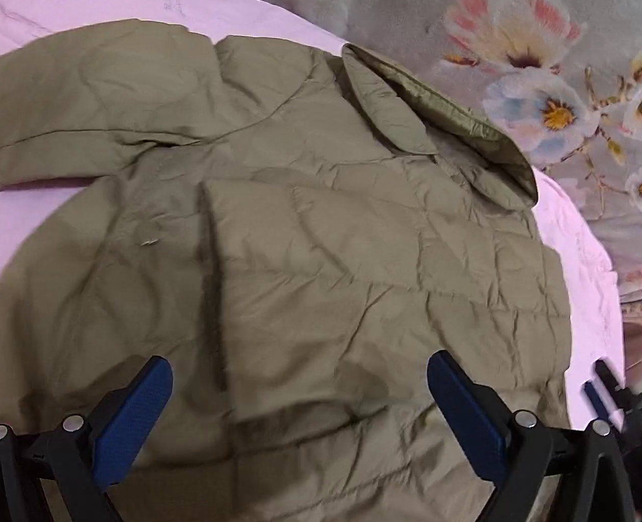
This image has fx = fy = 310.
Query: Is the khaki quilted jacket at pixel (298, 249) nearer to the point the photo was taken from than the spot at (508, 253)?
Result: yep
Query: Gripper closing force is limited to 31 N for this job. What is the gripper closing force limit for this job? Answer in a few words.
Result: 31 N
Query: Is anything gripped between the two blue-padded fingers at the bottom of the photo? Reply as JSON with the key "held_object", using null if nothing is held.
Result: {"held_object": null}
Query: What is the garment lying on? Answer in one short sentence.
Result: It is lying on a pink cloth.
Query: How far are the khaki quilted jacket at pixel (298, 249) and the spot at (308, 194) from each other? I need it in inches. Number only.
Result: 1.5
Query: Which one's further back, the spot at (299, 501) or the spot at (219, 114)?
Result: spot at (219, 114)
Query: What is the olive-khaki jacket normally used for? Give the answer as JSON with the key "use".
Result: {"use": "worn on the upper body to keep warm"}
